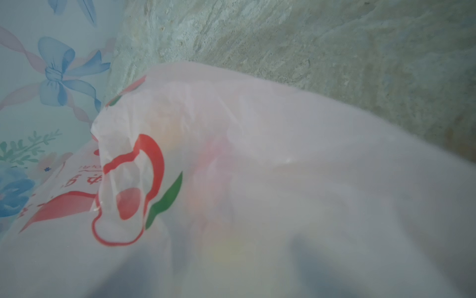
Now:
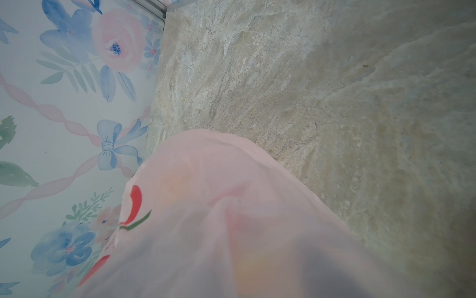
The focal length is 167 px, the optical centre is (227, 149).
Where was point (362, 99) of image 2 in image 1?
[357, 38]
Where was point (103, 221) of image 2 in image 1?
[46, 169]
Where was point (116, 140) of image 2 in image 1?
[66, 70]
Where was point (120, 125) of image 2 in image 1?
[72, 51]
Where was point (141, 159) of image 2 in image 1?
[100, 102]
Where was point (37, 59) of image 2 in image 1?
out of view
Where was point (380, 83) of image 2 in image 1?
[376, 22]
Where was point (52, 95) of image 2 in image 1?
out of view
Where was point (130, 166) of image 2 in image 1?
[85, 107]
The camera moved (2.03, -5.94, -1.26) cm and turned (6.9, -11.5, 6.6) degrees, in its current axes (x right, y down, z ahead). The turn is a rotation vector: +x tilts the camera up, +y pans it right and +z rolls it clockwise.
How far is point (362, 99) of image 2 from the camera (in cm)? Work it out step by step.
Match in image 1: (357, 38)
Lens distortion: small, but non-square pixels can throw off triangulation
Depth ≈ 17.5 cm
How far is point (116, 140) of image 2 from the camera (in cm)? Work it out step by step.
Match in image 1: (66, 70)
Lens distortion: small, but non-square pixels can throw off triangulation
Depth ≈ 50.8 cm
